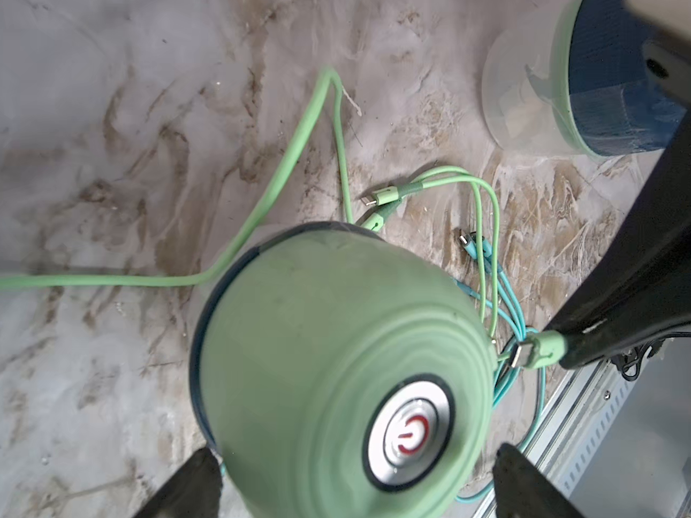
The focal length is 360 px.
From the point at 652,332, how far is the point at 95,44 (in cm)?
21.0

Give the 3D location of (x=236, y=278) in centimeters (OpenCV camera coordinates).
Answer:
(-3.2, 0.6, 10.9)

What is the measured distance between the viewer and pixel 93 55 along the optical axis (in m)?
0.139

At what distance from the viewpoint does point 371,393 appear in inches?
3.21

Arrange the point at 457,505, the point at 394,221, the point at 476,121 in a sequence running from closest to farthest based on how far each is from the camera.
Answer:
1. the point at 394,221
2. the point at 476,121
3. the point at 457,505

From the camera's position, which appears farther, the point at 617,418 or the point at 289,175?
the point at 617,418

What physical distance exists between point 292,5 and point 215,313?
0.142 metres

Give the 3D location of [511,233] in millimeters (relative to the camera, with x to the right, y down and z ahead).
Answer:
(127, -18, 271)

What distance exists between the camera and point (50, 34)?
0.132 meters

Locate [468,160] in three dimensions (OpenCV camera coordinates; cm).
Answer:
(8.3, -6.1, 23.9)

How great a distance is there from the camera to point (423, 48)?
0.209 metres

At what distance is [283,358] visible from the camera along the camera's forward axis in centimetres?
8.5

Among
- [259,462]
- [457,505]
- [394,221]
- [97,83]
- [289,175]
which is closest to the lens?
[259,462]

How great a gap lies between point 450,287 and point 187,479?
7.8 cm

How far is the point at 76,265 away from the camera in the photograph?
14.6 cm

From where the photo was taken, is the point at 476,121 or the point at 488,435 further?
the point at 488,435

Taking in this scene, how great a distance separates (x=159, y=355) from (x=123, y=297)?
0.094 feet

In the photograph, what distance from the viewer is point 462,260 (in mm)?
249

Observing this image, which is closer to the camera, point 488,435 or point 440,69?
point 440,69

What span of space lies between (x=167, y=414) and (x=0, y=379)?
62 millimetres

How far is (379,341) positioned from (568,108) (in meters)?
0.171

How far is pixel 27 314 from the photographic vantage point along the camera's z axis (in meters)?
0.140

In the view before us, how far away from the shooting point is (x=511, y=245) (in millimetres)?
273
